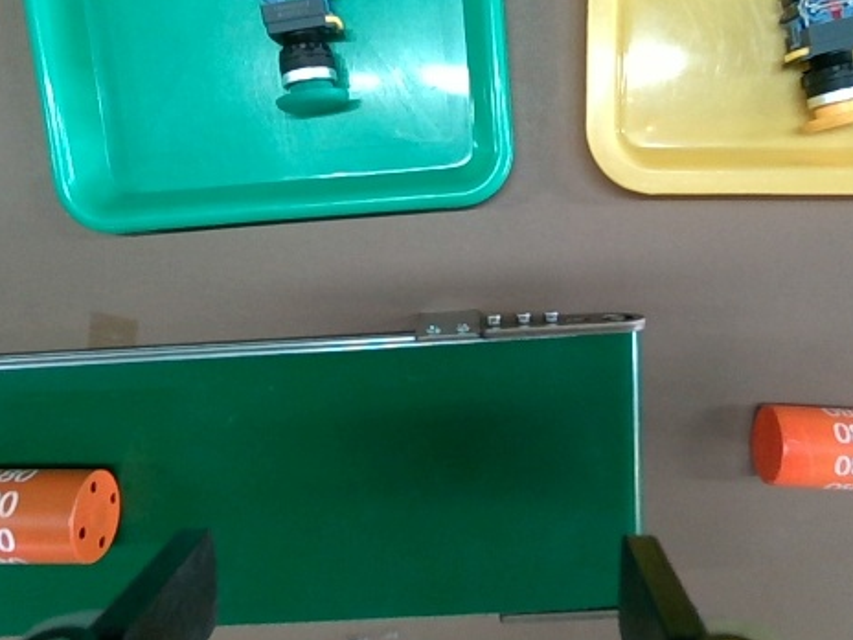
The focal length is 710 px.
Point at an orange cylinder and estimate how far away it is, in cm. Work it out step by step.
Location: (28, 517)
Edges: (13, 469), (13, 561)
Apparent size = 561 − 469 = 92 px
Physical size ≈ 4.5 cm
Depth = focal length × physical size ÷ apparent size = 710 × 4.5 ÷ 92 = 34.7 cm
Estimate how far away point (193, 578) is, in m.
0.140
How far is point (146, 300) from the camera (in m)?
0.425
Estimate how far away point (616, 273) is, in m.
0.416
